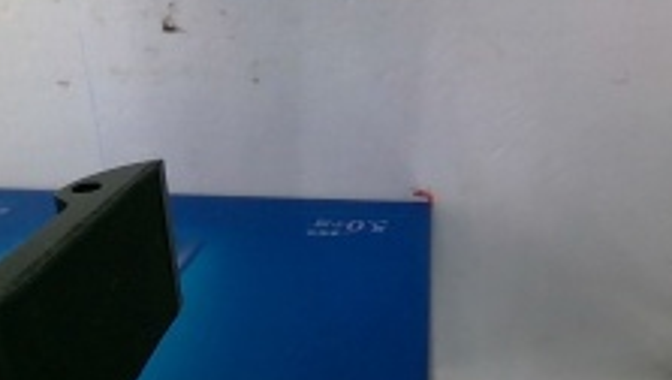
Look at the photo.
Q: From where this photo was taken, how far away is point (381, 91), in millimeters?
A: It's roughly 287 millimeters from the lens.
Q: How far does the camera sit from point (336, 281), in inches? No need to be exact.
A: The depth is 10 inches.
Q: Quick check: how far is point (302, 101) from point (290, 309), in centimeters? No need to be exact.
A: My estimate is 10 centimeters.
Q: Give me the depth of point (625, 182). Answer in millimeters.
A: Approximately 286 millimeters.
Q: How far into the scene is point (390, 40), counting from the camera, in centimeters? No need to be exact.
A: 28 centimeters from the camera.
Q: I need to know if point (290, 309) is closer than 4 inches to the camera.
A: No
